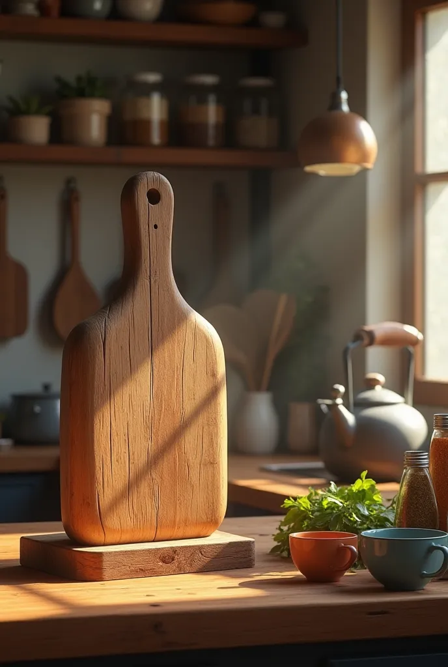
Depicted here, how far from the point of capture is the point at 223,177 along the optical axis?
4.21 meters

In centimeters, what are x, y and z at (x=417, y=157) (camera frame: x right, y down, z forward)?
(59, -53, 352)

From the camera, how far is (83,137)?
376cm

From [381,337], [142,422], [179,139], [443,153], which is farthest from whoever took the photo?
[179,139]

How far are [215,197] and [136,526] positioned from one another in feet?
9.14

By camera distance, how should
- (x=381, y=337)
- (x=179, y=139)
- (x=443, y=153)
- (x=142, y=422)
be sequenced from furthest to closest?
(x=179, y=139)
(x=443, y=153)
(x=381, y=337)
(x=142, y=422)

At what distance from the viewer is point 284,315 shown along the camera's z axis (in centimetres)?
386

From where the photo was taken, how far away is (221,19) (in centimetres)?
382

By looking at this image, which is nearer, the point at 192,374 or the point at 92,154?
the point at 192,374

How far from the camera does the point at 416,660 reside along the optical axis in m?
1.33

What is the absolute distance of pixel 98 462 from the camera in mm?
1463

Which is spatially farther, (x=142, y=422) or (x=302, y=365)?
(x=302, y=365)

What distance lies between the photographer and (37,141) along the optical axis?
375 cm

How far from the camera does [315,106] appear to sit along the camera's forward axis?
3.88 m

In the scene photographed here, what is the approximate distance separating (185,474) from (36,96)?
2.61 metres

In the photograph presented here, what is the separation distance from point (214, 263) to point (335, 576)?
2.81 metres

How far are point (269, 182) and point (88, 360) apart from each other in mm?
2772

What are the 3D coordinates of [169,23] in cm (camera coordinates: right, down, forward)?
(-18, -102, 382)

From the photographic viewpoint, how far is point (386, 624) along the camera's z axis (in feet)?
4.28

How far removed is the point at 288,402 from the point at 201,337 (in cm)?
241

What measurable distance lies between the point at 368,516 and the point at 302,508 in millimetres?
92

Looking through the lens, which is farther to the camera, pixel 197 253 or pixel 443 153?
pixel 197 253

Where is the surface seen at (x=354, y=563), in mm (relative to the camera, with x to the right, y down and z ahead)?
(177, 312, 1568)
